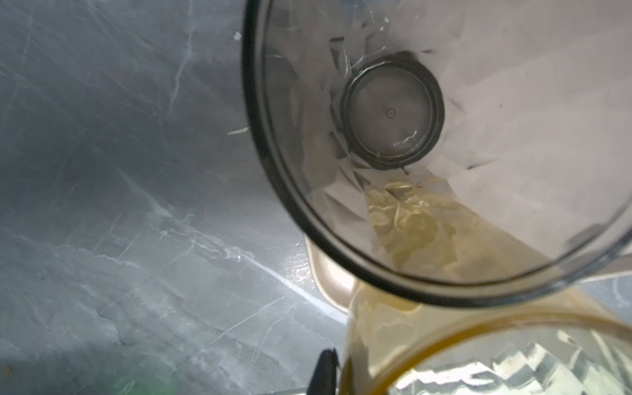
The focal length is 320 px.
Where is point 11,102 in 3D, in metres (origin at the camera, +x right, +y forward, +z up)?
(-0.190, 0.221, 0.057)

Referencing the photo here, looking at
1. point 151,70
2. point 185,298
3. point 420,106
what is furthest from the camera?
point 185,298

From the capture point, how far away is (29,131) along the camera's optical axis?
0.731 ft

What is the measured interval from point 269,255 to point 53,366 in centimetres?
17.8

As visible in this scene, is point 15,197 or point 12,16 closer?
point 12,16

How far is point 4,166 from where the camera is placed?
22.9 centimetres

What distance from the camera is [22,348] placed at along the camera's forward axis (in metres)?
0.254

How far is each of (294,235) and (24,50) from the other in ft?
0.644

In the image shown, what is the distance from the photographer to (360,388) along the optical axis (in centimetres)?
7.5

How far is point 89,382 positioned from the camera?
0.253 metres

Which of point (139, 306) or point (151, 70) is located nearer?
point (151, 70)

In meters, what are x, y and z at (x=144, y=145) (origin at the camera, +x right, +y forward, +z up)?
(-0.107, 0.215, 0.031)

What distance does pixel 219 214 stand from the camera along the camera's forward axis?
0.217 metres

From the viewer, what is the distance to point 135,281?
23.4cm

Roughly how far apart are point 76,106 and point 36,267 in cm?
10.8

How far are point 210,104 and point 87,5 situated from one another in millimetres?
89

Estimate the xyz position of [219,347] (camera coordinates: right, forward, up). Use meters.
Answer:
(-0.066, 0.235, -0.097)

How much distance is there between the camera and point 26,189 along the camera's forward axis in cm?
23.0

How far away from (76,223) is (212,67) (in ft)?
0.441

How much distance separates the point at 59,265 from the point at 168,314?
79 millimetres

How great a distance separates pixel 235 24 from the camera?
0.636 feet

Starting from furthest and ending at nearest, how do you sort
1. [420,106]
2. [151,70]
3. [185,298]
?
[185,298]
[151,70]
[420,106]

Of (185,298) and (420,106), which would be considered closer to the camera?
(420,106)
